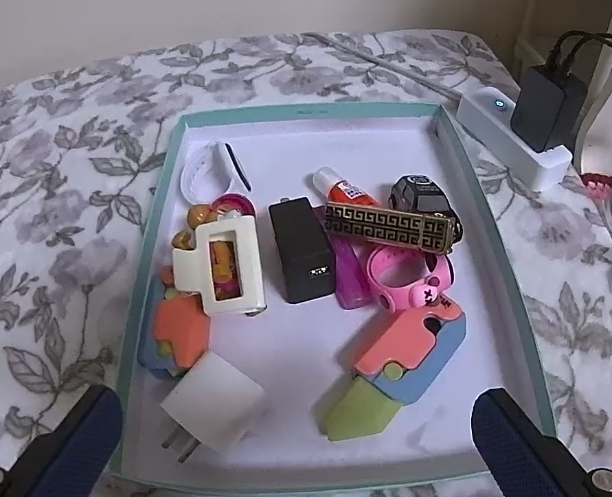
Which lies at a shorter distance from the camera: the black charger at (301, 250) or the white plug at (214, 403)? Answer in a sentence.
In the depth comparison of the black charger at (301, 250) and the white plug at (214, 403), the closer one is the white plug.
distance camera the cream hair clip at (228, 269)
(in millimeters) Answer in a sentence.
The camera sees the cream hair clip at (228, 269) at a depth of 224 mm.
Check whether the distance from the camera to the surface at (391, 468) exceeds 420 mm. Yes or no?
No
